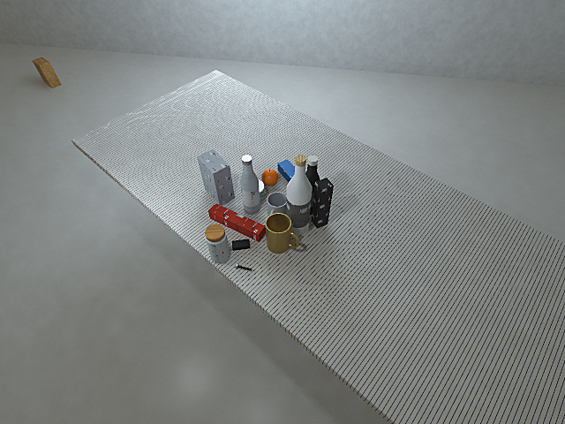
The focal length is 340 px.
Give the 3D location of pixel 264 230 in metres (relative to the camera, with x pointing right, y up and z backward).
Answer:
(-0.059, -0.059, -1.112)

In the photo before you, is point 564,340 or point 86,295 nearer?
point 564,340

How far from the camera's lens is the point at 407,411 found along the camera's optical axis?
2.632ft

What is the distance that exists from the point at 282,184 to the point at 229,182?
0.216m

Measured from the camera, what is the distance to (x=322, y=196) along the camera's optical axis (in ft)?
3.387

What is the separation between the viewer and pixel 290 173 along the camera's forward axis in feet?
4.169

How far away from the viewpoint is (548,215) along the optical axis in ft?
6.741

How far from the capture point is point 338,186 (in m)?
1.278

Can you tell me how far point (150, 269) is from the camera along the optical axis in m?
1.817

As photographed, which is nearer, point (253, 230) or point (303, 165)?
point (303, 165)

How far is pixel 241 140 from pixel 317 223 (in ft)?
1.833

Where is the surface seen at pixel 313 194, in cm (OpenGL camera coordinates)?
(9.9, 5.4, -107.4)

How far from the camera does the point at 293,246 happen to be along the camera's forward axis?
106.5cm

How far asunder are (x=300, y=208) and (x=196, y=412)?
3.239 feet

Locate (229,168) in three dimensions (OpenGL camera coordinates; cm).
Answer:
(-17.6, 14.4, -112.6)

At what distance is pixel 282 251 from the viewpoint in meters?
1.078

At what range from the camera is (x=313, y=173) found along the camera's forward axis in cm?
106.0

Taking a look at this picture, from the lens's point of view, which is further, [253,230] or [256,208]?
[256,208]

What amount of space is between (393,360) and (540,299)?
0.489 metres

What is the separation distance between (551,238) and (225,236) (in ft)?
3.468

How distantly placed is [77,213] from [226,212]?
1.410 metres
